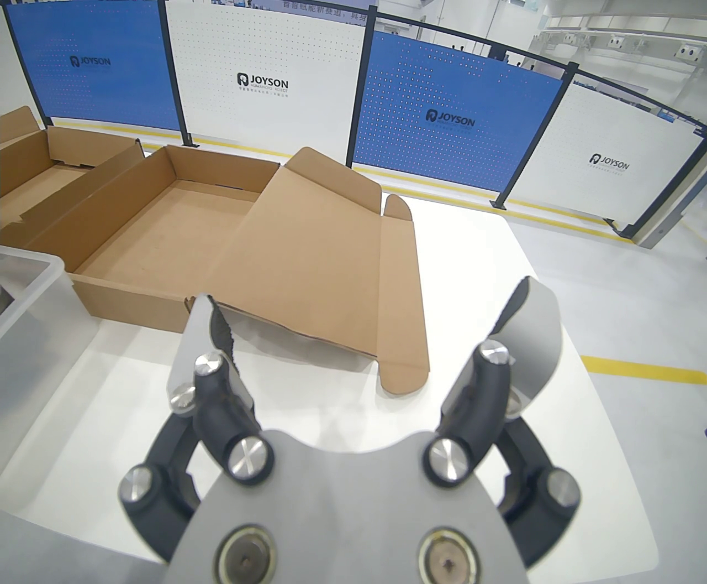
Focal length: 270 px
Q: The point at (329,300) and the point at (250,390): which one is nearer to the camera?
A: The point at (250,390).
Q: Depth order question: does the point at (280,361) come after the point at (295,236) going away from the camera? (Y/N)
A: N.
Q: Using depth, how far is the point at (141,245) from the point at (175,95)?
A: 2546mm.
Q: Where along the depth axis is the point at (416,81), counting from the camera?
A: 1875mm.
